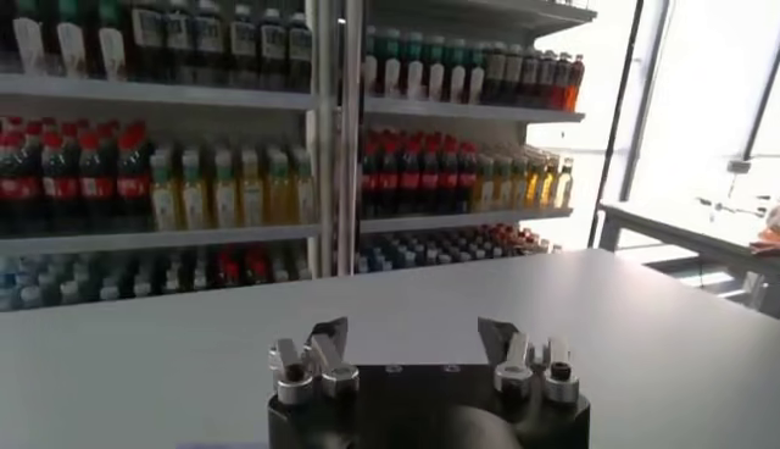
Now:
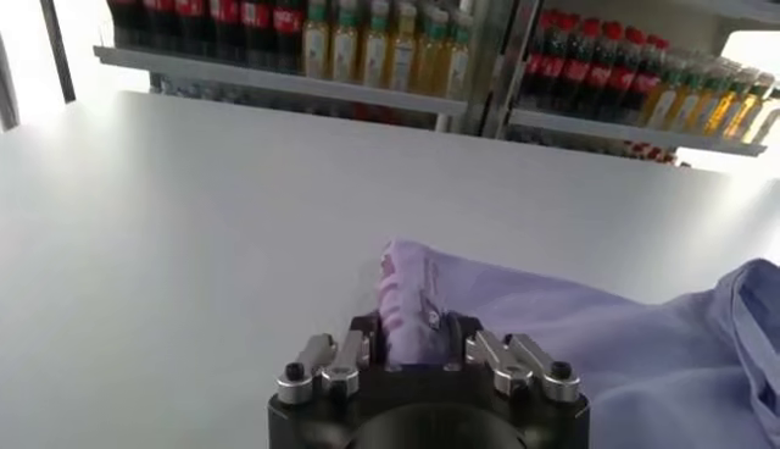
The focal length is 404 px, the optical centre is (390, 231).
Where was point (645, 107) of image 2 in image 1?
[473, 197]
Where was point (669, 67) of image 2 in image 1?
[482, 164]
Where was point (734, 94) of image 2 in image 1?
[536, 174]
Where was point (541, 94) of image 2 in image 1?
[385, 204]
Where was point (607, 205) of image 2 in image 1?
[409, 326]
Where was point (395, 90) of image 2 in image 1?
[251, 227]
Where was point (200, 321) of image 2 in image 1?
out of view
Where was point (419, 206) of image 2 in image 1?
[230, 382]
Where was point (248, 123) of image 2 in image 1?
[66, 329]
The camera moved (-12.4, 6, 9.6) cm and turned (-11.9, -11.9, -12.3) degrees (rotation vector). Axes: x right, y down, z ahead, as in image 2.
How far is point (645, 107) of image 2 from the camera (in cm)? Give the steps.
In image 1: (473, 197)
Lens distortion: small
Without the rotation = (473, 197) rotated by (11.9, 11.9, 12.3) degrees = (586, 135)
Disparity in x = 586 - 645 = -59 px
Pixels from centre = 586 - 390 = 196 px
Depth = (focal length * move right - pixels from centre * move ahead) / disparity = (404 * (-12.4) - 196 * 9.6) / (-59) = (-5009.6 - 1881.6) / (-59) = -6891.2 / (-59) = 116.8 cm
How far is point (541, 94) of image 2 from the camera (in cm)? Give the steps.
In image 1: (385, 204)
Lens distortion: small
Without the rotation = (385, 204) rotated by (11.9, 11.9, 12.3) degrees = (487, 125)
Disparity in x = 487 - 541 = -54 px
Pixels from centre = 487 - 390 = 97 px
Depth = (focal length * move right - pixels from centre * move ahead) / disparity = (404 * (-12.4) - 97 * 9.6) / (-54) = (-5009.6 - 931.2) / (-54) = -5940.8 / (-54) = 110.0 cm
